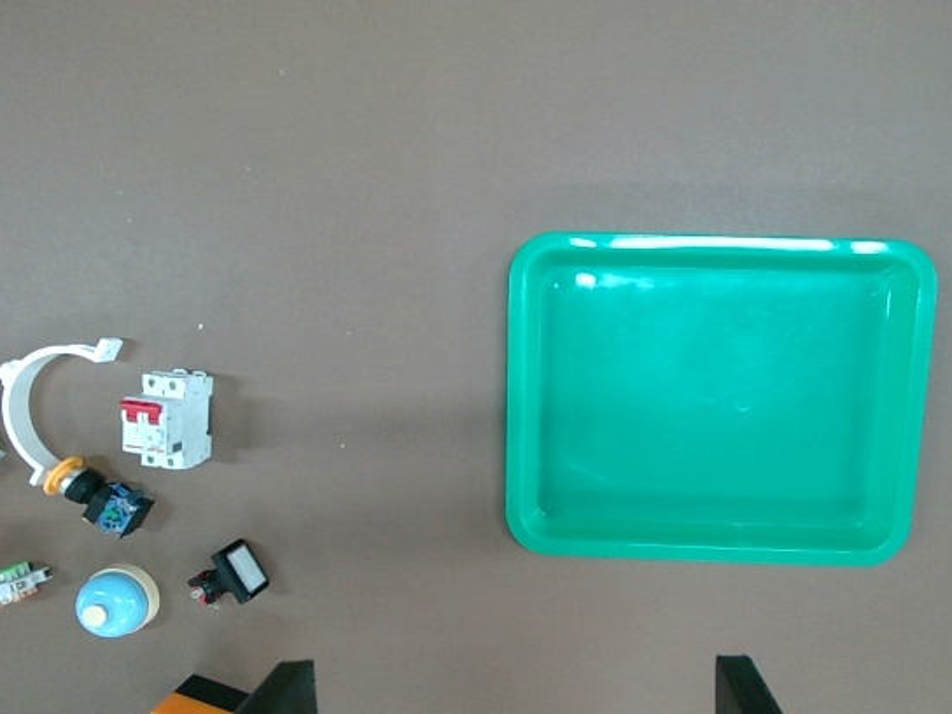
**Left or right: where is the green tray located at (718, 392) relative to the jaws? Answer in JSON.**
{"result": "right"}

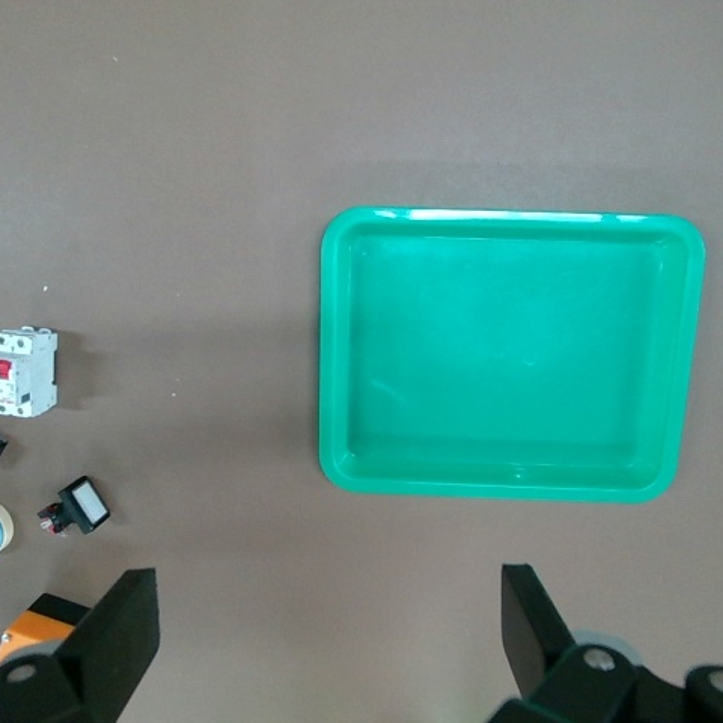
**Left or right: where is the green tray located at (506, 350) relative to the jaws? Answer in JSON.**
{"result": "right"}

